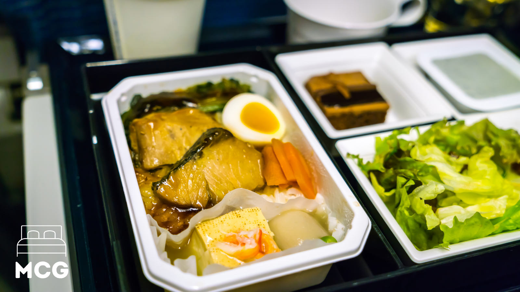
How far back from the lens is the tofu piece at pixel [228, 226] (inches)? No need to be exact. 10 in
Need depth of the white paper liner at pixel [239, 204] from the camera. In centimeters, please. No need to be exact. 29 cm
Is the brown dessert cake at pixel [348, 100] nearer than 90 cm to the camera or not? yes
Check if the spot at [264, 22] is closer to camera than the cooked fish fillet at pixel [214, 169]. no
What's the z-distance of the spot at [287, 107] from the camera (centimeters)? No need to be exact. 34 cm
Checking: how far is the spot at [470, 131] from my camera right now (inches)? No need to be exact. 13 in
